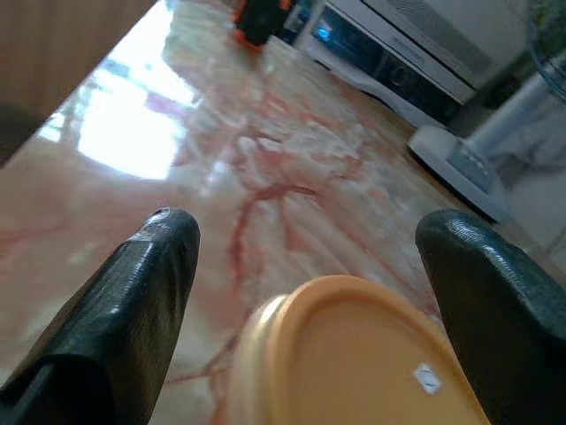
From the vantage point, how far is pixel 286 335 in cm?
13.9

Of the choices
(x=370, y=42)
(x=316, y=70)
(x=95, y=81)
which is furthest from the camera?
(x=370, y=42)

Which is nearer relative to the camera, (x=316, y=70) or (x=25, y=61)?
(x=316, y=70)

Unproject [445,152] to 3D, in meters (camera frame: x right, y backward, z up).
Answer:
(0.272, -0.612, 0.099)

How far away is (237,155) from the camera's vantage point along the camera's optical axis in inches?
12.23

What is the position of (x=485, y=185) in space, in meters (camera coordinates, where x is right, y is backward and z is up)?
(0.332, -0.597, 0.042)

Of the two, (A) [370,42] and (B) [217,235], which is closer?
(B) [217,235]

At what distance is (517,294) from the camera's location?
65mm

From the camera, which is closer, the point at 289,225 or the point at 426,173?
the point at 289,225

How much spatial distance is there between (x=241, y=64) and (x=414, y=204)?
0.956ft

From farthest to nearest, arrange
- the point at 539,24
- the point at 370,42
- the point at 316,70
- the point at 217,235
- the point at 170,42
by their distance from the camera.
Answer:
the point at 370,42 > the point at 316,70 > the point at 539,24 > the point at 170,42 > the point at 217,235

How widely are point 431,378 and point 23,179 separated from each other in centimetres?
22.9

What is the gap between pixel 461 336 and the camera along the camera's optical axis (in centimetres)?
8.3

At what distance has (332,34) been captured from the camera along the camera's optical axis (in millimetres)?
781

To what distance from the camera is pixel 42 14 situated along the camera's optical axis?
84.6cm

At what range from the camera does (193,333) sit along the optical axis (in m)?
0.176

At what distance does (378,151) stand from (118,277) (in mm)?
509

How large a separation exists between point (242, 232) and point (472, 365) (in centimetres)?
18.3

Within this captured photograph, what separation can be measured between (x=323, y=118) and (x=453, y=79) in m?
0.552

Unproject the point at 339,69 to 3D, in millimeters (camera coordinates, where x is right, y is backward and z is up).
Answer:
(116, -785, 310)

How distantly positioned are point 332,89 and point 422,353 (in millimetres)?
528

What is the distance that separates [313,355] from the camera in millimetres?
147

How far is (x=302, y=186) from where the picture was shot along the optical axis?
13.19 inches
